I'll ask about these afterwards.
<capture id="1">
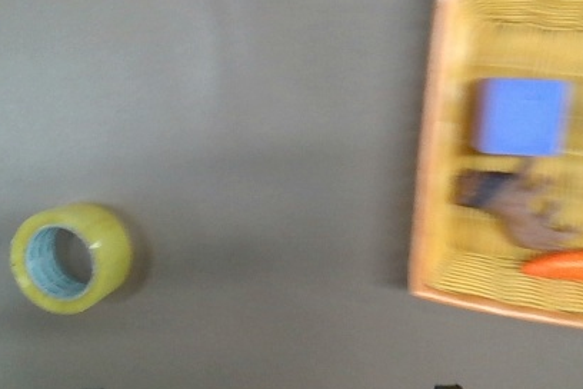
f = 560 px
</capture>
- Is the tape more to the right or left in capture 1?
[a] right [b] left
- [b]
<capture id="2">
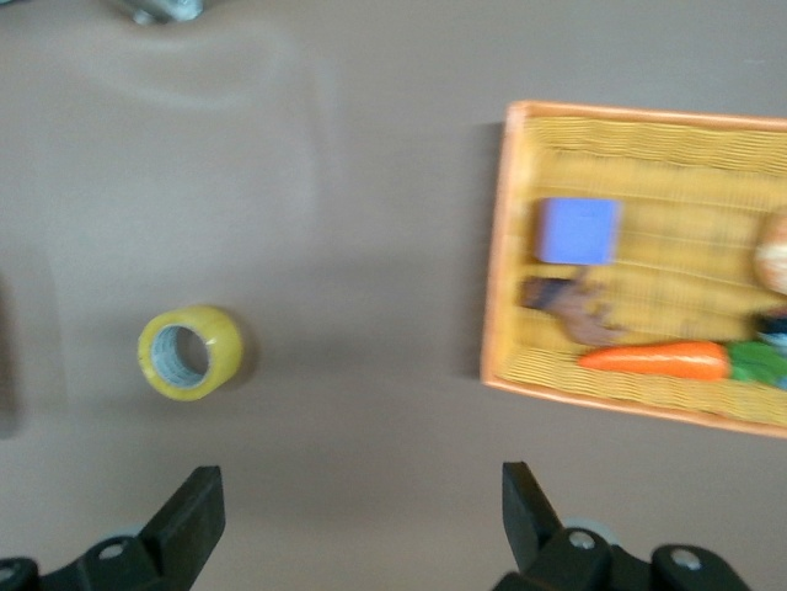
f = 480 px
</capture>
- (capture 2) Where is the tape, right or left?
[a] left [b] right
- [a]
